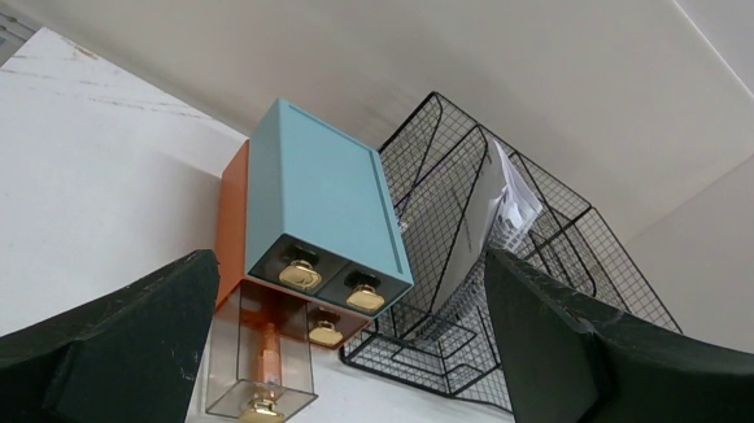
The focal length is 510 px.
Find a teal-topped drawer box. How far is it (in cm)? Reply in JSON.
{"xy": [325, 236], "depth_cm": 49.0}
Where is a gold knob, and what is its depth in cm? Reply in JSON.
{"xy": [365, 297], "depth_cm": 51.7}
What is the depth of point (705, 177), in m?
0.970
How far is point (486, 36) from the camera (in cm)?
74.9
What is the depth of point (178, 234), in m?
0.571
